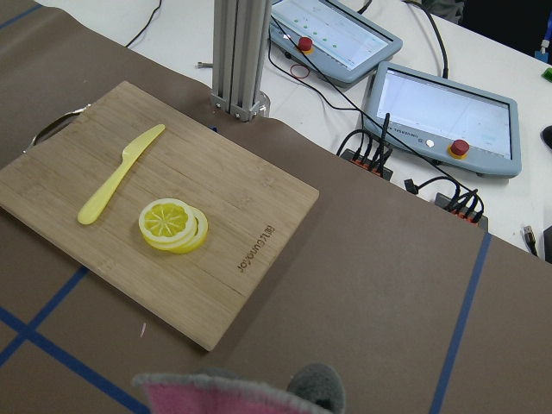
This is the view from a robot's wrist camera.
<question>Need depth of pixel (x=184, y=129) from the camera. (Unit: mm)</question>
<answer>544 mm</answer>
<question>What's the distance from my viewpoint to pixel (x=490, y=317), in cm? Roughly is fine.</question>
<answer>47 cm</answer>
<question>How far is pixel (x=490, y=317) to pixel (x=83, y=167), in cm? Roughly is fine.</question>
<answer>52 cm</answer>
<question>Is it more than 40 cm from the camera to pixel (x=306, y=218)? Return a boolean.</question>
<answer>true</answer>
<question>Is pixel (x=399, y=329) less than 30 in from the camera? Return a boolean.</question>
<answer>true</answer>
